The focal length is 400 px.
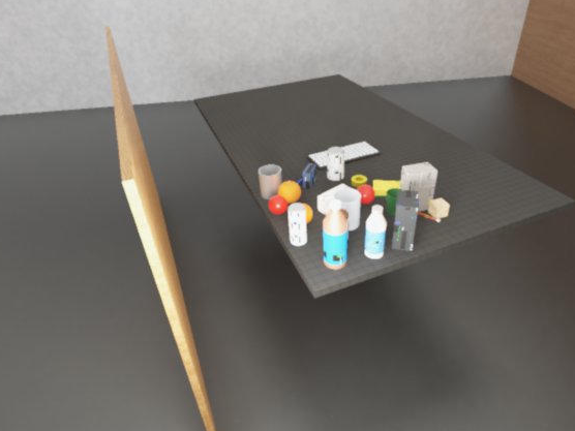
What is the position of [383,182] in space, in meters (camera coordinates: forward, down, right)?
(1.506, -0.125, 0.362)

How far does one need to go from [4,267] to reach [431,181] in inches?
88.46

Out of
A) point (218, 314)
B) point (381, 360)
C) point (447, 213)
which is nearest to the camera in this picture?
point (447, 213)

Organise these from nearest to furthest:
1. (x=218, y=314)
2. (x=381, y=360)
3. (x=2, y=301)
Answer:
(x=381, y=360), (x=218, y=314), (x=2, y=301)

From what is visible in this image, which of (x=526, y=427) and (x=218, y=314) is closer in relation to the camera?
(x=526, y=427)

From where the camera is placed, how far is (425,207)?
4.560 feet

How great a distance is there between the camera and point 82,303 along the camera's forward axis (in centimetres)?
198.0

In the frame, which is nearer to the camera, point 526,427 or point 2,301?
point 526,427

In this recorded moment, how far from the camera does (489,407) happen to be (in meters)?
1.424

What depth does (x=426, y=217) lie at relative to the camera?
1.360m

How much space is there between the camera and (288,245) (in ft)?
4.230

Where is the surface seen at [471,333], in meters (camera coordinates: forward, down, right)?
(1.684, 0.497, 0.776)

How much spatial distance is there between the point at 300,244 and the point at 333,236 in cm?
18.6

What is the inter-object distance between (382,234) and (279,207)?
392 millimetres

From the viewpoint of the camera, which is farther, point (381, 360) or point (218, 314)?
point (218, 314)

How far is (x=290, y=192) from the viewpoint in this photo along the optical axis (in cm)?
143.8

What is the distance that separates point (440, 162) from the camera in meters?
1.669

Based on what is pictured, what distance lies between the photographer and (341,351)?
5.431 feet

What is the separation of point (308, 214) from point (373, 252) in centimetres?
26.0

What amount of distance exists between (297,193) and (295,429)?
2.704ft

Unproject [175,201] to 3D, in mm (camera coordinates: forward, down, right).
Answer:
(2687, -97, -739)

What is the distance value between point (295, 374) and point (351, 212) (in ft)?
2.365

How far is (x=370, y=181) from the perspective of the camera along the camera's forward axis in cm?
158.0
